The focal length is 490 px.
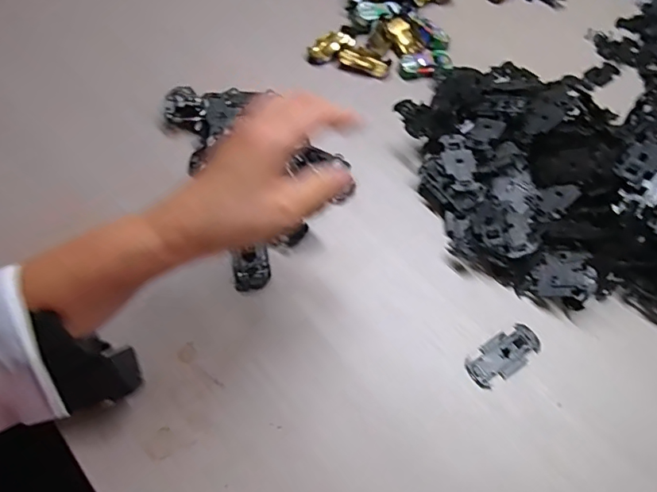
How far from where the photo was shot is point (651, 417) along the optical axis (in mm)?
373

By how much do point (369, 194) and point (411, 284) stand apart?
0.103 m

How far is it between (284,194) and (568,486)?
11.20 inches

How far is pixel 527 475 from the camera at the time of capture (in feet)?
1.118

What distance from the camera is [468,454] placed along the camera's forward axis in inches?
13.77

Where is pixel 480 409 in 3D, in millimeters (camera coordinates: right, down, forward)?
(116, 125, 366)

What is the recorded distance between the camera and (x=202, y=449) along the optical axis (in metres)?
0.352

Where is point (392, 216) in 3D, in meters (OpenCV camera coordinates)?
(0.061, -0.029, 0.468)

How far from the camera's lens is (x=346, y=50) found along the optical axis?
23.07 inches

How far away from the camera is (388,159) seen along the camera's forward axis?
50.3cm

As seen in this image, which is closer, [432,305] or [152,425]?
[152,425]

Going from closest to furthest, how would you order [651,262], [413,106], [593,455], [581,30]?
[593,455], [651,262], [413,106], [581,30]

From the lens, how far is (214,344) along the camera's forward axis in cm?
39.7

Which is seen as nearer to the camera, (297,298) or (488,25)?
(297,298)

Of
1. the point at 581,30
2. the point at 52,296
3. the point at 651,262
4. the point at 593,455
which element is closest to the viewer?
the point at 52,296

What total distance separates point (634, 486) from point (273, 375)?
276 millimetres

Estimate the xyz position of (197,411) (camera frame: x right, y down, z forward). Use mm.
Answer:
(-95, 121, 367)

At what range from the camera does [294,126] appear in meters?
0.308

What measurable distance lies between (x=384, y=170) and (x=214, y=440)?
0.290m

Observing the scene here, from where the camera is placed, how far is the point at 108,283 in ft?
0.964

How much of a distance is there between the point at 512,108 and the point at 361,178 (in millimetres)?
171

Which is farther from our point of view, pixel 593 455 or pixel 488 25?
pixel 488 25

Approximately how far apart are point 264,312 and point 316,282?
0.168 ft
